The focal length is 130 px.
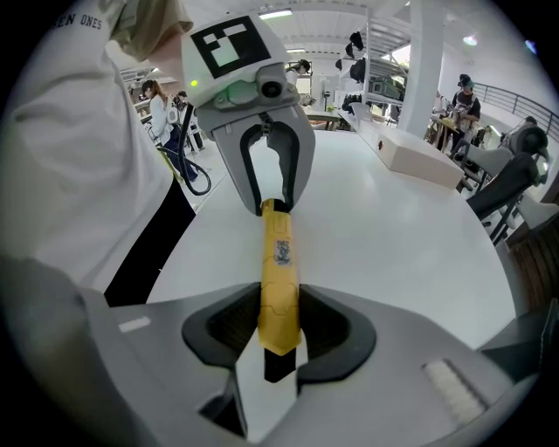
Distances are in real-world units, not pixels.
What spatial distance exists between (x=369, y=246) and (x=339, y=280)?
0.189 ft

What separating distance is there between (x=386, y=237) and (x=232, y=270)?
188 millimetres

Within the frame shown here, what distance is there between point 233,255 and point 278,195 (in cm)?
11.3

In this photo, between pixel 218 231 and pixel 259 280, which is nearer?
pixel 259 280

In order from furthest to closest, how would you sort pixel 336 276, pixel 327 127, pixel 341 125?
pixel 341 125
pixel 327 127
pixel 336 276

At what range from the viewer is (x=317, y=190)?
203 mm

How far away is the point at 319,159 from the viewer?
0.275m

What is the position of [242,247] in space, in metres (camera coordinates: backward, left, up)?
(-0.145, 0.047, -0.032)

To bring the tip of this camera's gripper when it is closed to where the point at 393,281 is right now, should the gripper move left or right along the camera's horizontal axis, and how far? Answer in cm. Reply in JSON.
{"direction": "right", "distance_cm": 12.3}

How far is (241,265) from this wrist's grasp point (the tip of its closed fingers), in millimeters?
45

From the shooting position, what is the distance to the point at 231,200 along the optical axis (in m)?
0.194

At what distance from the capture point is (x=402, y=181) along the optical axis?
0.711 feet

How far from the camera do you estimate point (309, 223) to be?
164 millimetres

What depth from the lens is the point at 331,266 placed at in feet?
0.416

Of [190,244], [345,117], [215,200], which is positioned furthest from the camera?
[345,117]

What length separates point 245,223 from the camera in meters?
0.166

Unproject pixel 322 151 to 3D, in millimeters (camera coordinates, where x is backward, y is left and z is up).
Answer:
(-305, -100, 173)

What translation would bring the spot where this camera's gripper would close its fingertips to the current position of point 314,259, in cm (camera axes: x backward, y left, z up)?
(-2.7, -3.9, 1.0)

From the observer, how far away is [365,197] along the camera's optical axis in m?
0.189

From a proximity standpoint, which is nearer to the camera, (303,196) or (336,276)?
(336,276)

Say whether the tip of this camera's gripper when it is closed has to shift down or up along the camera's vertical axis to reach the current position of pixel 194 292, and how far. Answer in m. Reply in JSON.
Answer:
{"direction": "down", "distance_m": 0.024}

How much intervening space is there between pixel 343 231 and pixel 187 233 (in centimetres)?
20.5

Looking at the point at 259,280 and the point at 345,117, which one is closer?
the point at 259,280

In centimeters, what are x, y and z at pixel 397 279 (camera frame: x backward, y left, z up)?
(-10.7, -12.2, -6.5)

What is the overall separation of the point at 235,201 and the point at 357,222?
177 millimetres

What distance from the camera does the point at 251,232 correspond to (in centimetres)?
15.7

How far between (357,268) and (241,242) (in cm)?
13.2
